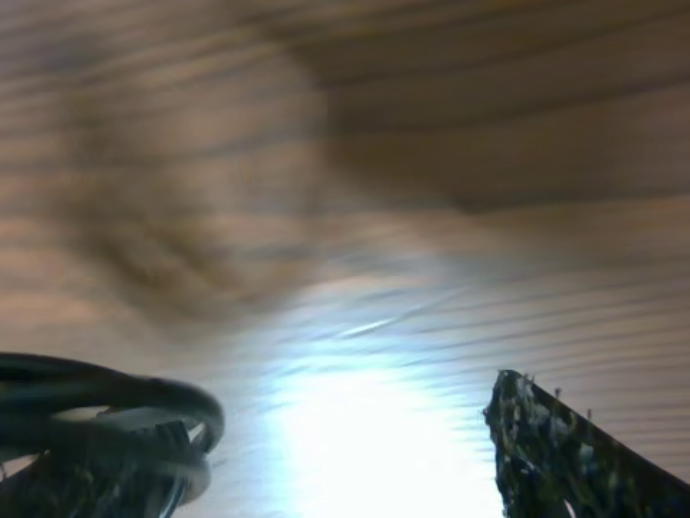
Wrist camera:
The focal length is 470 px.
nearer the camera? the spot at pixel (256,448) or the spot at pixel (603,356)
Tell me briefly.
Going with the spot at pixel (603,356).
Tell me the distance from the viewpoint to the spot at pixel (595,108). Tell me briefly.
Around 13.7 cm.
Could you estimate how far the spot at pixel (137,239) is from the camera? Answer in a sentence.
I'd say 16.6 cm.
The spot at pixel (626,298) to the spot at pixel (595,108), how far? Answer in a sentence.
That's roughly 5.7 cm.
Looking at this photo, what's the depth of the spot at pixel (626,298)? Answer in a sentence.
The camera is 14.3 cm from the spot at pixel (626,298).
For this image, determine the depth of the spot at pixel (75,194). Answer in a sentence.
It's about 16.8 cm away.
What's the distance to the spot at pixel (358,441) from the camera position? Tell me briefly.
Looks like 16.4 cm.
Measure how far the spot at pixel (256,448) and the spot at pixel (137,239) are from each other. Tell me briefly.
~8.8 cm
